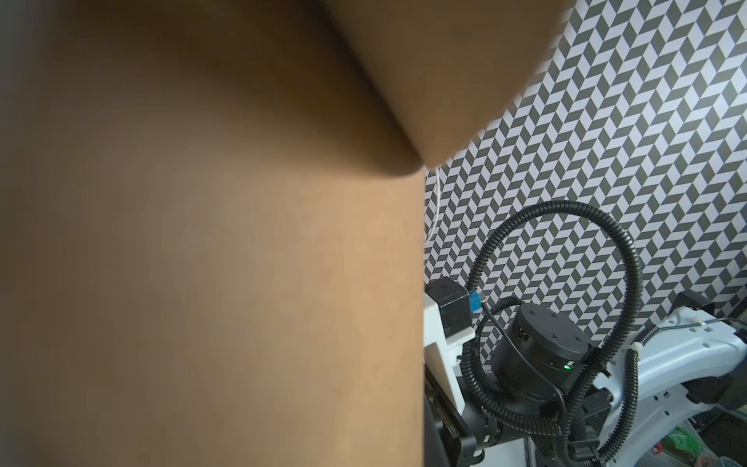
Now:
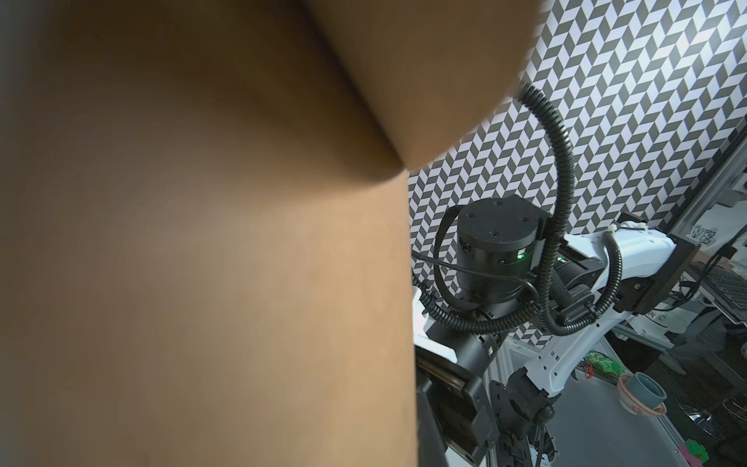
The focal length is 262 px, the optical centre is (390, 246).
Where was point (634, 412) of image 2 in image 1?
out of view
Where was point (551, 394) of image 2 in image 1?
out of view
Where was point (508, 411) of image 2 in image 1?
out of view
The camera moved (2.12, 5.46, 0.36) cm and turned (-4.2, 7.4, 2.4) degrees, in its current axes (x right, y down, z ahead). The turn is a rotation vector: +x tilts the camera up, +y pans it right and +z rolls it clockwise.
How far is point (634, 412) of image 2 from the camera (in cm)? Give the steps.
Match in image 1: out of view, so can't triangulate
Estimated depth ≈ 65.1 cm
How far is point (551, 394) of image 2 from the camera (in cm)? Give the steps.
Match in image 1: out of view, so can't triangulate
Estimated depth ≈ 44.3 cm
